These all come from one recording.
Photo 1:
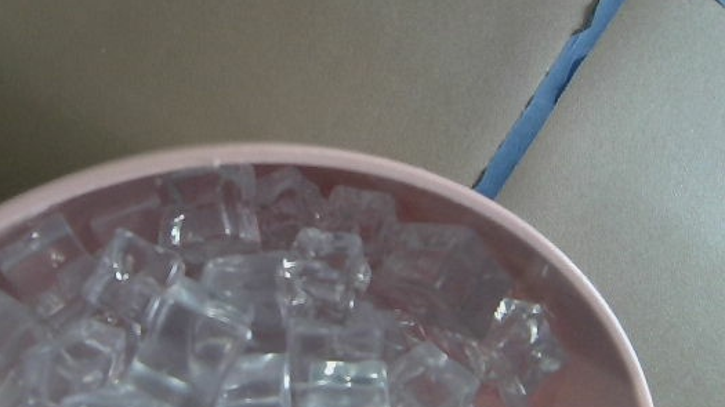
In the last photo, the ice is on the left.
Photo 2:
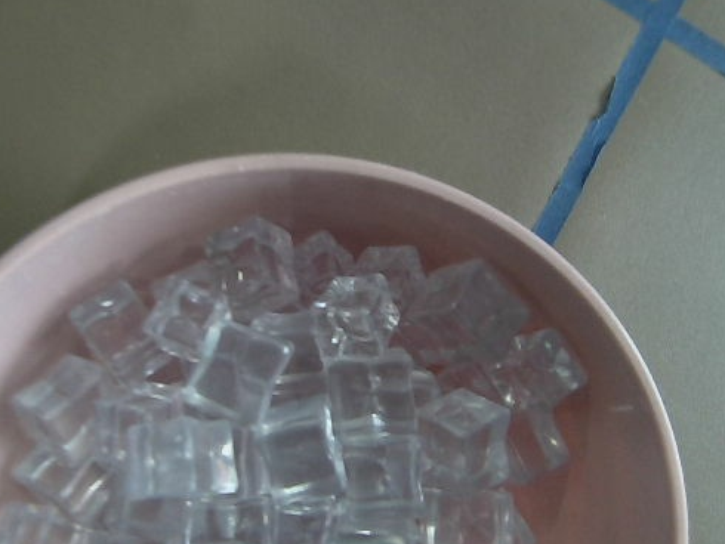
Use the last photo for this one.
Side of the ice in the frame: left.
